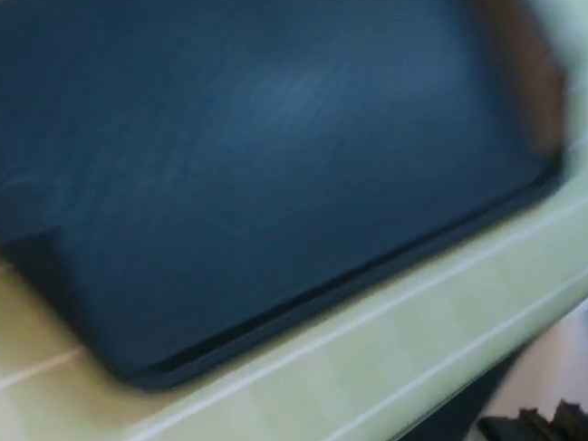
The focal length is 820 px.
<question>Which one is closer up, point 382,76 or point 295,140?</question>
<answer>Point 295,140.</answer>
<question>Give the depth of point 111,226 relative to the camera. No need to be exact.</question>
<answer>Approx. 32 cm.</answer>
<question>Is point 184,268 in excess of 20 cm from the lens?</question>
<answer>Yes.</answer>
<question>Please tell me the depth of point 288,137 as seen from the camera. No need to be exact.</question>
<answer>Approx. 40 cm.</answer>
